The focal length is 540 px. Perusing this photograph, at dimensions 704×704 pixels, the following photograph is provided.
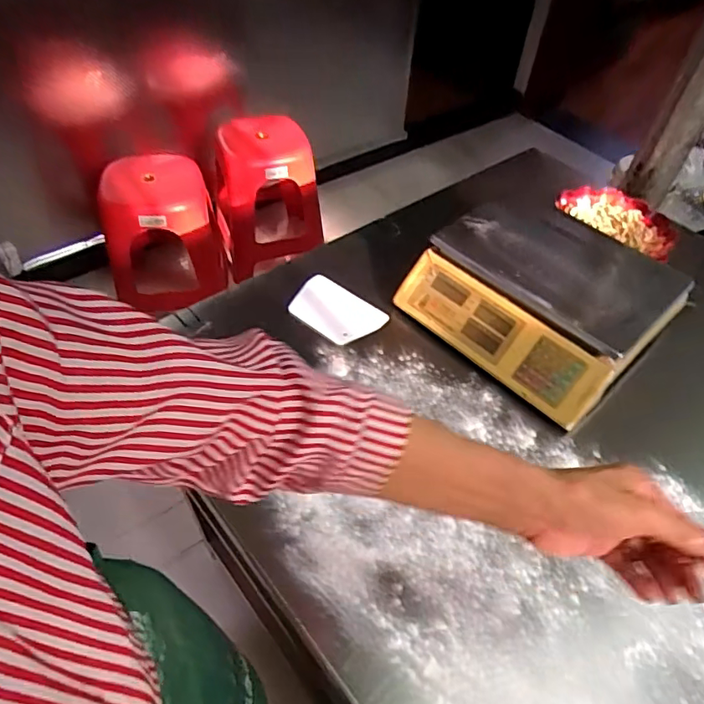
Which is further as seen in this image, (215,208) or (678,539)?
(215,208)

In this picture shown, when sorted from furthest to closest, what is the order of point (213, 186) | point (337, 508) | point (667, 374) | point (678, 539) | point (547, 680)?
point (213, 186)
point (667, 374)
point (337, 508)
point (547, 680)
point (678, 539)

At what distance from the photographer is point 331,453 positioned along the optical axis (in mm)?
366

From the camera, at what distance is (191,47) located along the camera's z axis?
7.458 ft

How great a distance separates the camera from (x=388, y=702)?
528 millimetres

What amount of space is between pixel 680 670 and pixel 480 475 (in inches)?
16.46

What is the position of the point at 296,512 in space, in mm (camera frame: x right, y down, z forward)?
(-67, 197, 655)

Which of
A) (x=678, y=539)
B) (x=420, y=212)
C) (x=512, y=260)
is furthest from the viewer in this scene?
(x=420, y=212)

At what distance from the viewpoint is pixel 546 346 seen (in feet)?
2.502

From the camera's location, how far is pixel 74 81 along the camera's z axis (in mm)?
1931

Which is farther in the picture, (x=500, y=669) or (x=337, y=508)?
(x=337, y=508)

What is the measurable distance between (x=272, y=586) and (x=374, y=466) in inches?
12.55

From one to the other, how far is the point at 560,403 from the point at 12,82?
5.517 feet

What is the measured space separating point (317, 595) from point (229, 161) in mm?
1745

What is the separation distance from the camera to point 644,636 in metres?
0.580

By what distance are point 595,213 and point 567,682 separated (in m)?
0.850

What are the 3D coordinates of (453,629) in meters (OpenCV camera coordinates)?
(0.110, 0.300, 0.574)

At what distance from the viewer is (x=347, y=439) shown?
1.186ft

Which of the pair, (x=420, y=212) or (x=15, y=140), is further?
(x=15, y=140)

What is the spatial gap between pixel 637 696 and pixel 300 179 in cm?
182.3

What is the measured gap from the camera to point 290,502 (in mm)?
663

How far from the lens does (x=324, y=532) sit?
2.098 ft

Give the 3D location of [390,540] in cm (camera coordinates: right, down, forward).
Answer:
(4.6, 22.5, 63.9)
